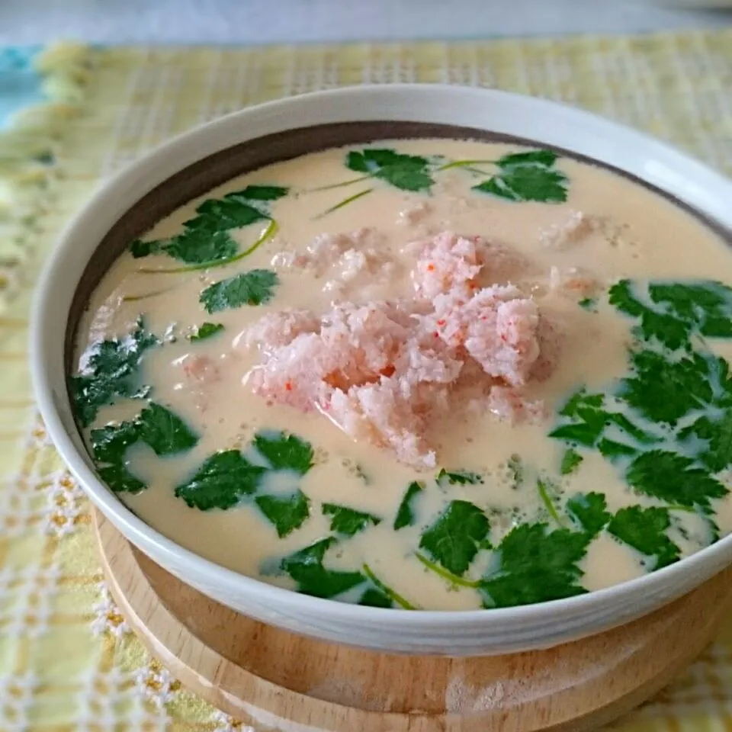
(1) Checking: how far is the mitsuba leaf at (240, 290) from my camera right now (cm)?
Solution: Approximately 38.8 cm.
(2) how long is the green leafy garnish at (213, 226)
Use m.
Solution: Somewhere around 0.047 m.
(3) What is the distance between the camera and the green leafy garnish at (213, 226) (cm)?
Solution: Roughly 41.3 cm.
